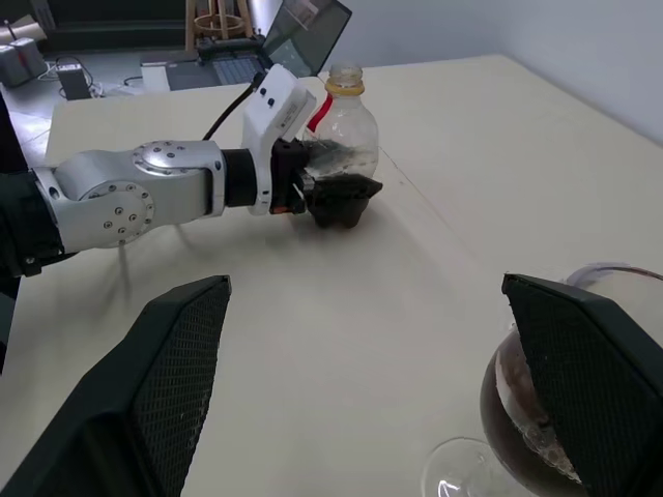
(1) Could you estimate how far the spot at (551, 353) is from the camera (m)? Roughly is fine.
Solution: 0.08 metres
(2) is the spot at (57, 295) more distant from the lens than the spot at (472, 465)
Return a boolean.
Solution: True
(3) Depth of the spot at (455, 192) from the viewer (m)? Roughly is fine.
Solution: 0.46 metres
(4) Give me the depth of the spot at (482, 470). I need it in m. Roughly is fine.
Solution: 0.25 metres
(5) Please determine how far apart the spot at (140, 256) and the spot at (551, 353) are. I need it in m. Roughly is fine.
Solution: 0.35 metres
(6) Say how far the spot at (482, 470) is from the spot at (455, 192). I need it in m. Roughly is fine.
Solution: 0.30 metres
